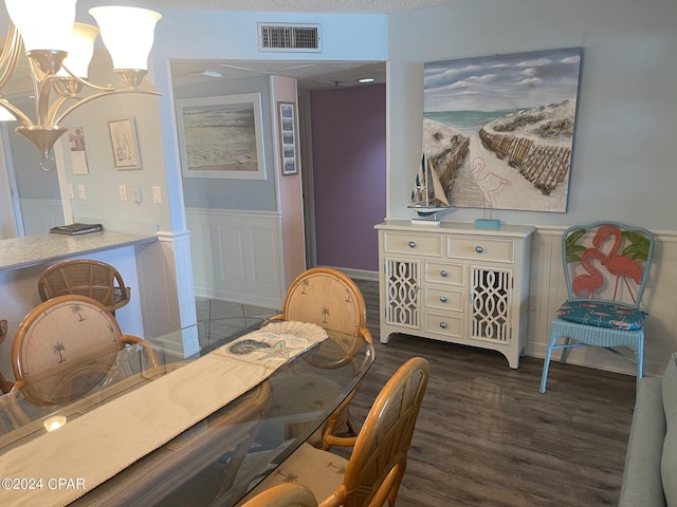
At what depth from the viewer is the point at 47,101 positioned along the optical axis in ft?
5.30

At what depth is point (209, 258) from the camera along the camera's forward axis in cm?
504

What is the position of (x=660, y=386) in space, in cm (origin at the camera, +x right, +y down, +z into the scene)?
(113, 46, 176)

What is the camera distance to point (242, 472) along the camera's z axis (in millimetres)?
1352

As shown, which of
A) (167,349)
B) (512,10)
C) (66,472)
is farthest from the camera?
(512,10)

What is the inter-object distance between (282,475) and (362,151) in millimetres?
4196

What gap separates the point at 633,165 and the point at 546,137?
20.4 inches

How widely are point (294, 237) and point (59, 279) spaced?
2246mm

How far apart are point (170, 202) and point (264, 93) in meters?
1.43

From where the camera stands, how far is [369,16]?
11.8ft

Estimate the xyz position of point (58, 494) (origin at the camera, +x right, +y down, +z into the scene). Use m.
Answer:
(-0.64, 0.56, 1.16)

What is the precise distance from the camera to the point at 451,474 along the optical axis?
2.28 metres

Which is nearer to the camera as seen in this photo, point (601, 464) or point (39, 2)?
point (39, 2)

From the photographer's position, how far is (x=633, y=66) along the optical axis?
9.53 ft

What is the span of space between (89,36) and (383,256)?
239 cm

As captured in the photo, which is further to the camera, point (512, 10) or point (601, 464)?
point (512, 10)

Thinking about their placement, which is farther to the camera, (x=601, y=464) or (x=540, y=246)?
(x=540, y=246)

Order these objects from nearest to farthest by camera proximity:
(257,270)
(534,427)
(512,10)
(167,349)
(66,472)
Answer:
(66,472) < (167,349) < (534,427) < (512,10) < (257,270)

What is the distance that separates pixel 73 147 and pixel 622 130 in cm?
387

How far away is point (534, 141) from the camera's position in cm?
321

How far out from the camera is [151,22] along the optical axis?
5.25 ft

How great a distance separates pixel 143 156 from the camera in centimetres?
347

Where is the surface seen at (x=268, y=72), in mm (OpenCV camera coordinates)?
(-566, -1460, 4059)
